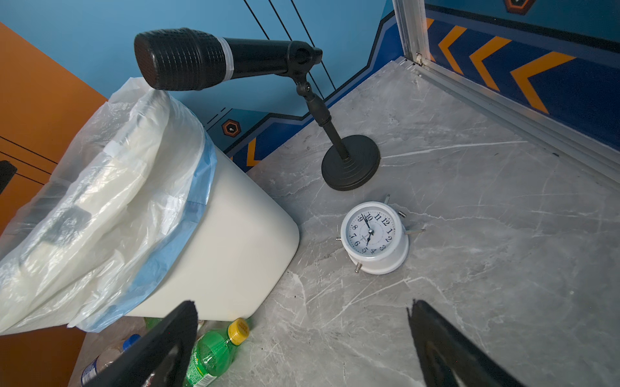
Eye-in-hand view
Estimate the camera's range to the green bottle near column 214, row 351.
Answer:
It's about 32.2 cm away.
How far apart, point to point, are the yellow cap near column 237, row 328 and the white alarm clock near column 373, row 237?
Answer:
Around 23.9 cm.
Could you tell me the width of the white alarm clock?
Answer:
About 7.7 cm, judging by the image.
